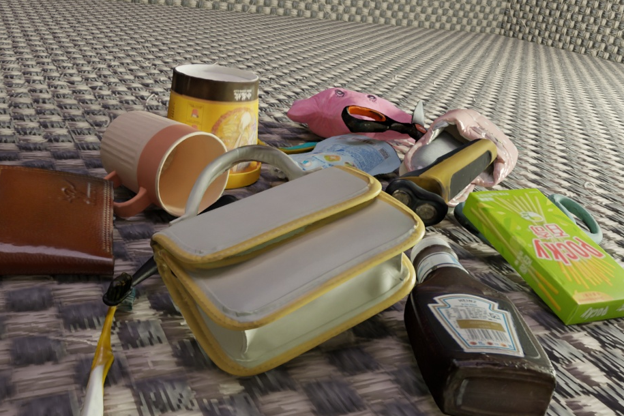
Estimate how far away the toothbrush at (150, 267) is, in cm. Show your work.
Edges: (103, 303), (229, 195)
Physical size parallel to the image plane ≈ 13.3 cm
Apparent size = √((229 - 103)² + (303 - 195)²) = 166 px
Focal length ≈ 630 px
Distance = focal length · physical size / apparent size = 630 · 13.3 / 166 = 50.5 cm
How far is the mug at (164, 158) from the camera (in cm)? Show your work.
Edges: (100, 149), (227, 150)
Physical size parallel to the image plane ≈ 12.3 cm
Apparent size = √((227 - 100)² + (150 - 149)²) = 127 px
Distance = focal length · physical size / apparent size = 630 · 12.3 / 127 = 61.0 cm
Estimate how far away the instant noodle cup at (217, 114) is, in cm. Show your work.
Edges: (226, 66), (227, 189)
Physical size parallel to the image plane ≈ 13.8 cm
Apparent size = √((227 - 226)² + (189 - 66)²) = 123 px
Distance = focal length · physical size / apparent size = 630 · 13.8 / 123 = 70.7 cm
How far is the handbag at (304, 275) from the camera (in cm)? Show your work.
Edges: (192, 332), (414, 212)
Physical size parallel to the image plane ≈ 17.7 cm
Apparent size = √((414 - 192)² + (332 - 212)²) = 252 px
Distance = focal length · physical size / apparent size = 630 · 17.7 / 252 = 44.2 cm
